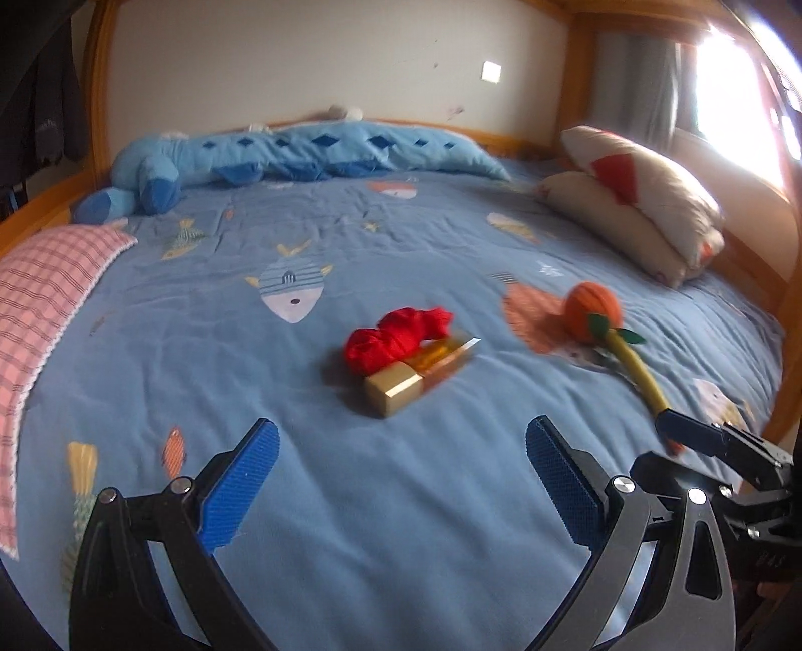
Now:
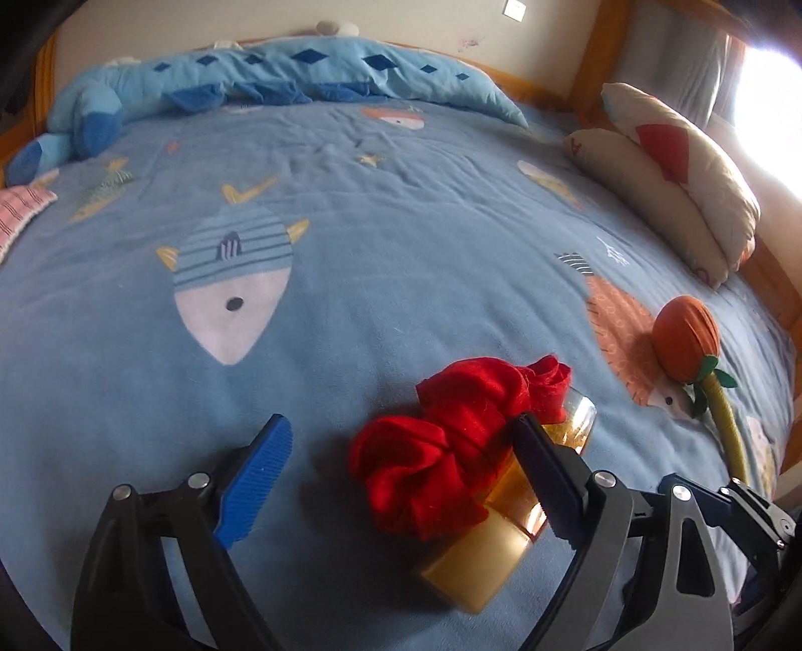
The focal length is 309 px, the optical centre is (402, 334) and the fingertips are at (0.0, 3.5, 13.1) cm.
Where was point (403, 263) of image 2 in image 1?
[384, 283]
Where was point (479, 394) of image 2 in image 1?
[399, 322]
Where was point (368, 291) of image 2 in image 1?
[362, 296]
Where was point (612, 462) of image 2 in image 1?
[498, 373]
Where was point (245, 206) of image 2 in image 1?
[293, 257]
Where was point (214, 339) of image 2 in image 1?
[286, 314]
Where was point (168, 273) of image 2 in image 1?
[255, 289]
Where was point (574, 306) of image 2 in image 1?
[490, 299]
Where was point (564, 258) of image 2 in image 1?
[494, 276]
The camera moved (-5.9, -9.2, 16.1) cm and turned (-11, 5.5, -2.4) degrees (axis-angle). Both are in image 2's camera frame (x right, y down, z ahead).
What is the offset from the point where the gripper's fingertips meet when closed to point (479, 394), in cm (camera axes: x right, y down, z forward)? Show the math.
In image 1: (399, 322)
Lens distortion: small
Without the rotation = (399, 322) rotated by (11, -5.5, 2.4) degrees = (370, 260)
Shift in y = 260 − 394 = -134 px
Pixels from centre = 260 − 334 = -74 px
Depth = (focal length × move down − pixels from centre × move ahead) ÷ shift = (309 × (-9.2) − (-74) × 16.1) ÷ (-134) = (-2842.8 − (-1191.4)) ÷ (-134) = -1651.4 ÷ (-134) = 12.3 cm
Right of the camera ≈ 3.2 cm
Down from the camera ≈ 2.5 cm
From the fingertips = (right, down, depth) − fingertips = (3.2, 2.5, 12.3) − (0.0, 3.5, 13.1) = (3.2, -1.0, -0.8) cm
If I closed now, would that point be between the fingertips? maybe
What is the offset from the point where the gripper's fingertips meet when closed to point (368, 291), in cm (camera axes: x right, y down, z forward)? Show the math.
In image 1: (362, 296)
Lens distortion: small
Without the rotation = (362, 296) rotated by (11, -5.5, 2.4) degrees = (332, 230)
Shift in y = 230 − 291 = -61 px
Pixels from centre = 230 − 334 = -104 px
Depth = (focal length × move down − pixels from centre × move ahead) ÷ shift = (309 × (-9.2) − (-104) × 16.1) ÷ (-61) = (-2842.8 − (-1674.4)) ÷ (-61) = -1168.4 ÷ (-61) = 19.2 cm
Right of the camera = (x − centre x) × depth ÷ focal length = (368 − 402) × 19.2 ÷ 309 = -2.1 cm
Down from the camera = (y − centre y) × depth ÷ focal length = (291 − 334) × 19.2 ÷ 309 = -2.7 cm
From the fingertips = (right, down, depth) − fingertips = (-2.1, -2.7, 19.2) − (0.0, 3.5, 13.1) = (-2.1, -6.2, 6.1) cm
If I closed now, would that point be between the fingertips? no
